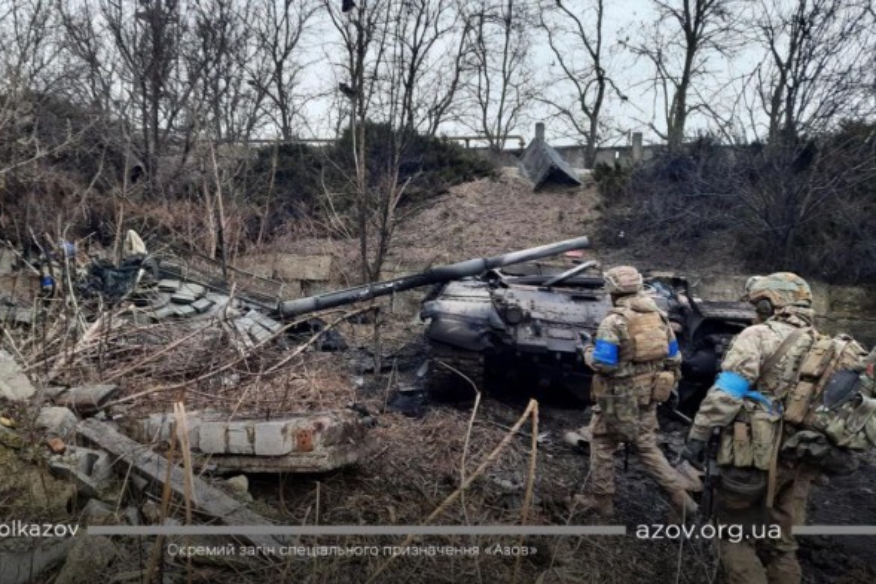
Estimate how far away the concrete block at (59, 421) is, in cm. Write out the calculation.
Edge pixels: (35, 421), (78, 421)
Actual size ≈ 25.1 cm
Size in the image = 78 − 35 = 43 px
Focal length ≈ 730 px
Depth = focal length × actual size ÷ size in the image = 730 × 25.1 ÷ 43 = 426.1 cm
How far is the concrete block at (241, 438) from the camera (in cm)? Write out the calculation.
Edge pixels: (240, 421), (240, 454)
Actual size ≈ 18.9 cm
Size in the image = 454 − 421 = 33 px
Depth = focal length × actual size ÷ size in the image = 730 × 18.9 ÷ 33 = 418.1 cm
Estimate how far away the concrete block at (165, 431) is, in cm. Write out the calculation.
Edge pixels: (142, 426), (198, 431)
Actual size ≈ 33.8 cm
Size in the image = √((198 − 142)² + (431 − 426)²) = 56 px
Depth = focal length × actual size ÷ size in the image = 730 × 33.8 ÷ 56 = 440.6 cm
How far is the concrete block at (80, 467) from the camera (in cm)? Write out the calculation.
Edge pixels: (49, 466), (112, 466)
Actual size ≈ 33.5 cm
Size in the image = 112 − 49 = 63 px
Depth = focal length × actual size ÷ size in the image = 730 × 33.5 ÷ 63 = 388.2 cm
